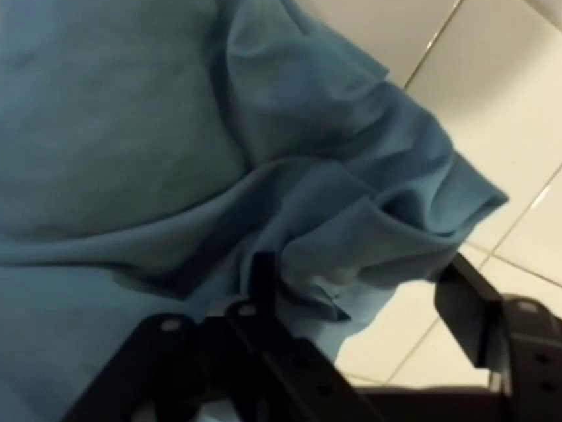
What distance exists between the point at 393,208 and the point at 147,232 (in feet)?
0.263

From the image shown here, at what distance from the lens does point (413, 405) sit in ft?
0.302

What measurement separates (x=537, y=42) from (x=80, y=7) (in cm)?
20.0

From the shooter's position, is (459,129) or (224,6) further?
(459,129)

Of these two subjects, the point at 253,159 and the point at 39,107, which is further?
the point at 253,159

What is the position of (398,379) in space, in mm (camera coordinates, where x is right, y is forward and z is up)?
(78, 321, -112)

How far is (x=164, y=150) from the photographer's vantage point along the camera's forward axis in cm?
16.2

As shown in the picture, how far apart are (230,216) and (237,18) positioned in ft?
0.211

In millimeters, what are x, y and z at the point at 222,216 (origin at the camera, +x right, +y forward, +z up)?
(-20, 165, -2)

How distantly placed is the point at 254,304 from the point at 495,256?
0.686ft

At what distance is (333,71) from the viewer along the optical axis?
0.513 feet

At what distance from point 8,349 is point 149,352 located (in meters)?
0.071

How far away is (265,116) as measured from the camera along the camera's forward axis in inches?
6.30

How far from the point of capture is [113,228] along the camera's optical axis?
0.529 ft

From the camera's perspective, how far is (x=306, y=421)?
0.262 feet

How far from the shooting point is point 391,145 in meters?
0.157

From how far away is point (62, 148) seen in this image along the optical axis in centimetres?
15.1

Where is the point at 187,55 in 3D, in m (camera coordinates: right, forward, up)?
(-0.031, 0.161, 0.051)

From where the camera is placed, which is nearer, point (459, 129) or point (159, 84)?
point (159, 84)

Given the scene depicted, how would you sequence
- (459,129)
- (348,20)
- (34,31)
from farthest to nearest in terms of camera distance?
1. (459,129)
2. (348,20)
3. (34,31)

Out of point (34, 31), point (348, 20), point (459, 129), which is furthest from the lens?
point (459, 129)

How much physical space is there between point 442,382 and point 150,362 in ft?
0.927

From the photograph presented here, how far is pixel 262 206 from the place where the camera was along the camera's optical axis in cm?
17.0
